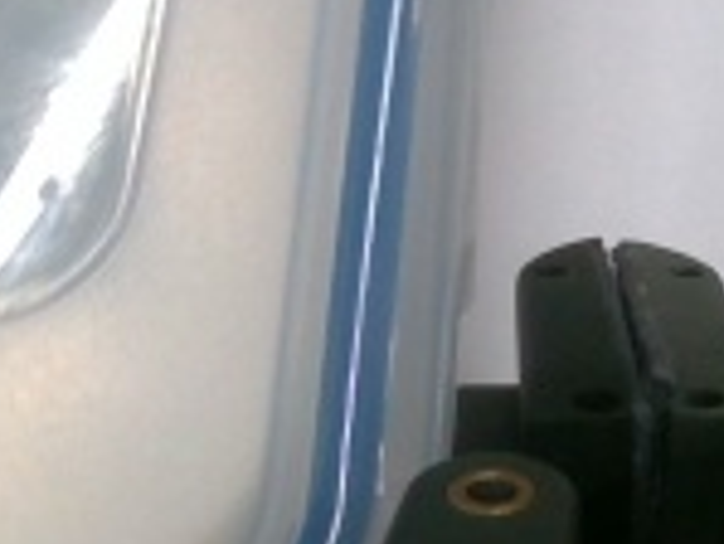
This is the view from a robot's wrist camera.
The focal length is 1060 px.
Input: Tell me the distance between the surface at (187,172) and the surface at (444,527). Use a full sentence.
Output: The surface at (444,527) lies at a distance from the surface at (187,172) of about 9.9 cm.
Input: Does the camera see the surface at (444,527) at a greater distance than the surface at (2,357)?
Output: No.
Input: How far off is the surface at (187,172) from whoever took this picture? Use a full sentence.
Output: From where the picture was taken, the surface at (187,172) is about 16.2 cm away.
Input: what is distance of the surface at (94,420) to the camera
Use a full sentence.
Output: Relative to the camera, the surface at (94,420) sits at a depth of 14.9 cm.
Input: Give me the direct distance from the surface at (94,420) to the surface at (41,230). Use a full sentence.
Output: distance from the surface at (94,420) to the surface at (41,230) is roughly 2.8 cm
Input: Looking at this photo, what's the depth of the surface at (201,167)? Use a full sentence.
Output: From where the picture was taken, the surface at (201,167) is about 16.3 cm away.
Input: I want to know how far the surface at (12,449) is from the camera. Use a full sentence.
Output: The image puts the surface at (12,449) at a depth of 14.6 cm.
